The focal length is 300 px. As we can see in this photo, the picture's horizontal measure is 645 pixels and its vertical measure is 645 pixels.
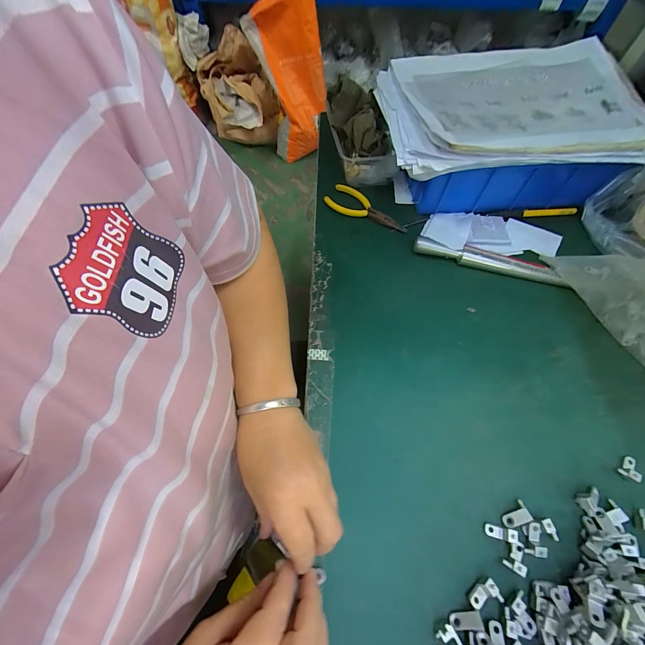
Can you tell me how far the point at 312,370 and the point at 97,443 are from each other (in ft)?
0.67

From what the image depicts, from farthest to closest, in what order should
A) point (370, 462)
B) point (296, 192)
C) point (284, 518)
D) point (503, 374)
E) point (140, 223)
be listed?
1. point (296, 192)
2. point (503, 374)
3. point (370, 462)
4. point (284, 518)
5. point (140, 223)

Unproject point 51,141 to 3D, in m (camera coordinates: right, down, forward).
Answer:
(-0.106, -0.071, 0.116)

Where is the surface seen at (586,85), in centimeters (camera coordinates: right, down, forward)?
(34.2, -30.6, 38.4)

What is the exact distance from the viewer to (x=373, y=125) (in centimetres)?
42.3

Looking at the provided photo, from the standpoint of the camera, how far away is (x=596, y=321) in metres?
0.36

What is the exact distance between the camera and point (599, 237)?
40.3 cm

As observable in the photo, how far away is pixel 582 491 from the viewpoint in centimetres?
27.7

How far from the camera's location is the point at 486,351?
337 mm

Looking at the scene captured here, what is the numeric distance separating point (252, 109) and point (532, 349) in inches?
79.01

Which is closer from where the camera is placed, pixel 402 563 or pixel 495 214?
pixel 402 563

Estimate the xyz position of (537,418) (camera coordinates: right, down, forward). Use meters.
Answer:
(0.221, 0.099, 0.305)

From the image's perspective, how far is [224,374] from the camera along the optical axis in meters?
0.23

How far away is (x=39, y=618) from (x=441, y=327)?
14.77 inches

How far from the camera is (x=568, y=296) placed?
370 mm

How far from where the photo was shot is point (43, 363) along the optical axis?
0.12 metres

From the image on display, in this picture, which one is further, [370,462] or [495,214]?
[495,214]

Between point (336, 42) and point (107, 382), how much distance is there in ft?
9.16

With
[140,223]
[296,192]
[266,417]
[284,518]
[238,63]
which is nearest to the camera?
[140,223]

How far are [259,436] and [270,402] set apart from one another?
2.8cm

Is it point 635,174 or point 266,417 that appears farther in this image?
point 635,174

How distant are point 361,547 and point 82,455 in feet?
0.74

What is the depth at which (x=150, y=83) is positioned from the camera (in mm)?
144
